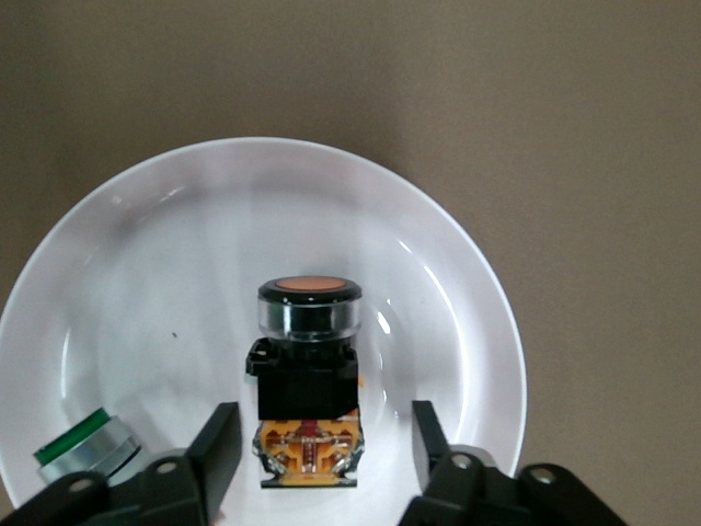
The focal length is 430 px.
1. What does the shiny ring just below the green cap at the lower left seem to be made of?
Silvery metal
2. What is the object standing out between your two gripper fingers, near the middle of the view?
A push-button switch with an orange top
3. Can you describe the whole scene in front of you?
I see a glossy white plate on a plain brownish surface. An orange-topped push-button switch lies near the middle of it, and a green-capped button with a silvery body is at the lower left. My two black gripper fingers reach in from the bottom edge.
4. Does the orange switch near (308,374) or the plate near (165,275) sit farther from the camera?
The plate
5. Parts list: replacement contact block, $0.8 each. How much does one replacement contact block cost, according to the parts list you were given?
$0.8
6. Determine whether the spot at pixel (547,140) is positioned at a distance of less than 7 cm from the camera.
No
